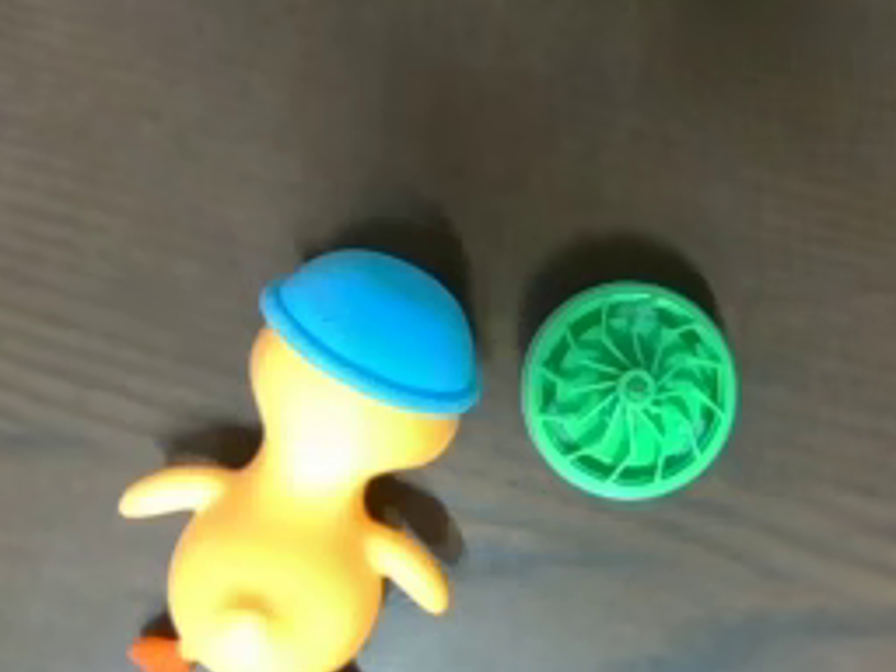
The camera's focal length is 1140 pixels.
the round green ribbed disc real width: 5.1 cm
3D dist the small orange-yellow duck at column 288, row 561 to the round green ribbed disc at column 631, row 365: 9.1 cm
